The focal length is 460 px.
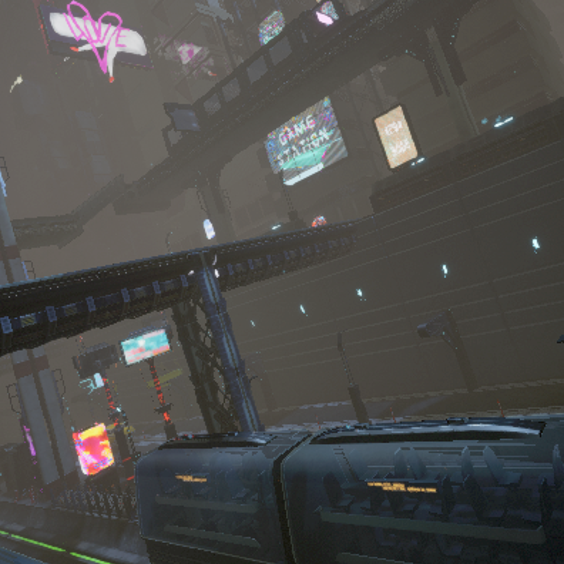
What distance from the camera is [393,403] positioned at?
29.9 m

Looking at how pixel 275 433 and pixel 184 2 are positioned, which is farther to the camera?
pixel 184 2

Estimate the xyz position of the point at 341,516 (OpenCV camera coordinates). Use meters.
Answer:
(1.54, 5.71, 11.95)

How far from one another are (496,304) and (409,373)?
26.3 ft

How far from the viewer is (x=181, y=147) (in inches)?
1675

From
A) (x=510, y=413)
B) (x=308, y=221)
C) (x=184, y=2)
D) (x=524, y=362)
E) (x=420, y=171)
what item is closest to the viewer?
(x=510, y=413)

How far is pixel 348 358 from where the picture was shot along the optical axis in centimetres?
3340

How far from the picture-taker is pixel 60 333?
1774cm

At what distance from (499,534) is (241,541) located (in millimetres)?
8545

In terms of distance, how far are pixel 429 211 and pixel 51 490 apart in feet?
104

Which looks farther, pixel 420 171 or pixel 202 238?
pixel 202 238

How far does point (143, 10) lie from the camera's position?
65698mm

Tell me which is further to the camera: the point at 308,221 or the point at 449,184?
the point at 308,221

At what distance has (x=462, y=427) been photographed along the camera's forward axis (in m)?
10.1

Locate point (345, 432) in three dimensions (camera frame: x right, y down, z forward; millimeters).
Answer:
(1746, 3908, 12521)

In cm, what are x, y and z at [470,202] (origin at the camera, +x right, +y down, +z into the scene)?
(1085, -455, 2474)

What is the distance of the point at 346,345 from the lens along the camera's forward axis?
1308 inches

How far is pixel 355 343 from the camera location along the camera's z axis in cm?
3268

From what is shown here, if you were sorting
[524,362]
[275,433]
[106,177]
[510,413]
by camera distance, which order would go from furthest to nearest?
[106,177], [275,433], [524,362], [510,413]

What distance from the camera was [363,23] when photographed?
27494 millimetres

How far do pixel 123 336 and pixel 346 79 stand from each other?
38211 mm

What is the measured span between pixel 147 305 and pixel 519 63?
31478mm

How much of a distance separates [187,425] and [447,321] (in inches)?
1137
